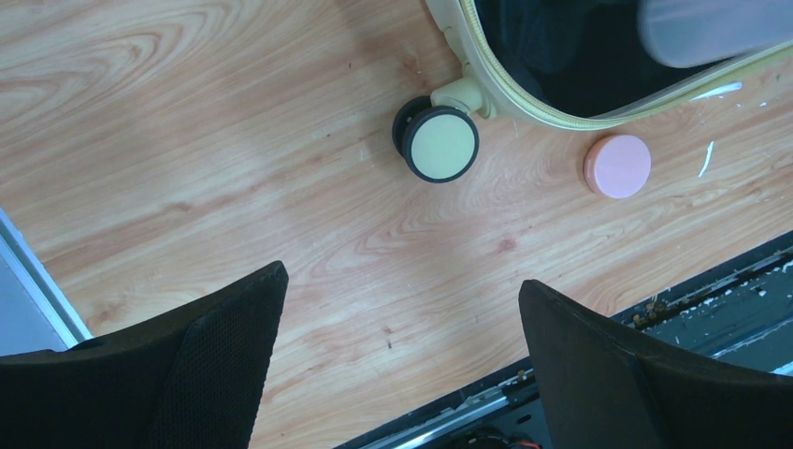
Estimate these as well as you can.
Prompt: Which direction, left or right, do you sweep the pink disc to get it closer to the gripper, as the camera sees it?
A: right
B: left
Response: B

Prompt: Suppose the pink disc and the wheel switched positions. On which side of the wheel would the pink disc then be, left or right?
A: left
B: right
Response: A

